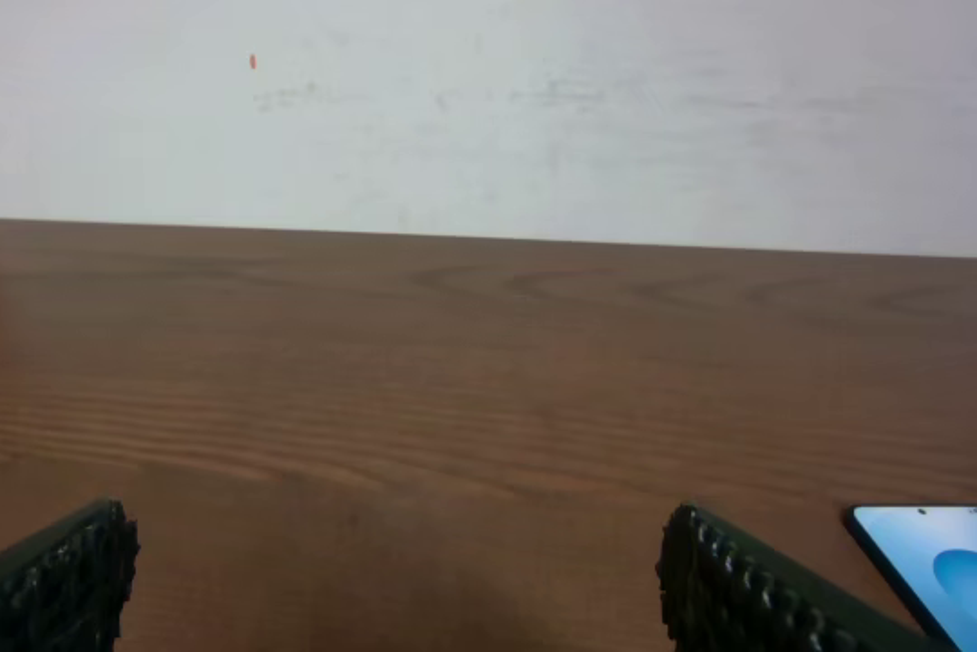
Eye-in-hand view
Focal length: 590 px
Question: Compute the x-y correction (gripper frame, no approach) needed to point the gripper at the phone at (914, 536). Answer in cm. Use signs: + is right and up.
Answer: (25.0, -14.4)

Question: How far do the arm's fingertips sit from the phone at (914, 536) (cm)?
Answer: 32.0

